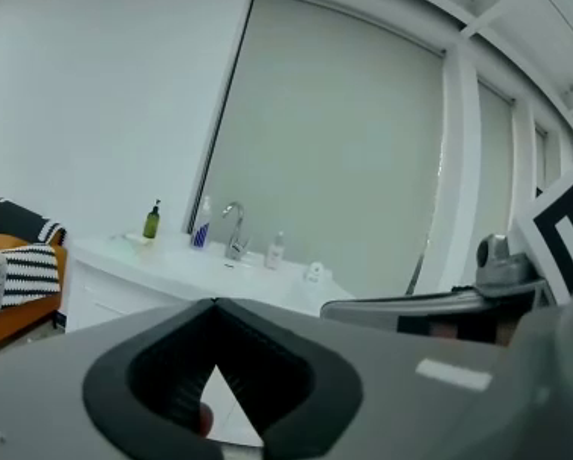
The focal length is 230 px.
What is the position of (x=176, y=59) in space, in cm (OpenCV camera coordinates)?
(-54.1, -91.2, 91.0)

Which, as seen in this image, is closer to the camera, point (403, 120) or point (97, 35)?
point (97, 35)

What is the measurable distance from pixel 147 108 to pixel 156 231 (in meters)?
0.648

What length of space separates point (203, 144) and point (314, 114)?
71.0cm

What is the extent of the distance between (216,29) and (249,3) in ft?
1.407

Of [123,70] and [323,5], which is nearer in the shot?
[123,70]

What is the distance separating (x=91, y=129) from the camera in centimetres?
83.4

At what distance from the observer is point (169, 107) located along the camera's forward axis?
934 millimetres

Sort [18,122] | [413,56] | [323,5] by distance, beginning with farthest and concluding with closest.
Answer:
[413,56], [323,5], [18,122]

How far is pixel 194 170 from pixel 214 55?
2.167 feet

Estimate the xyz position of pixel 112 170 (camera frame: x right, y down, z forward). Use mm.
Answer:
(-860, -281, 897)

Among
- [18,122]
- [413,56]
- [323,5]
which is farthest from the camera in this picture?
[413,56]

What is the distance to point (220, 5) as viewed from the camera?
3.050 ft

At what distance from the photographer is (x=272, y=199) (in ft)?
4.245

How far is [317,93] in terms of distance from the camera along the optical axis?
1.295 meters

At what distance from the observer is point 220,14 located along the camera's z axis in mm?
938

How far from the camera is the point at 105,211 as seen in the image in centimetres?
91.2

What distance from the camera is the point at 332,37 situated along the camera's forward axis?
4.220 ft

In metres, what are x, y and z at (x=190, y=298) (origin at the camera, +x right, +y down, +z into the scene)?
(-0.254, 0.197, 0.589)

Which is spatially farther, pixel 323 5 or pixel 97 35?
pixel 323 5

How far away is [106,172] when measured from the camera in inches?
34.99

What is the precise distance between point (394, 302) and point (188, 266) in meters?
0.737

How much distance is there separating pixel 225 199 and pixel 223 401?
0.945m
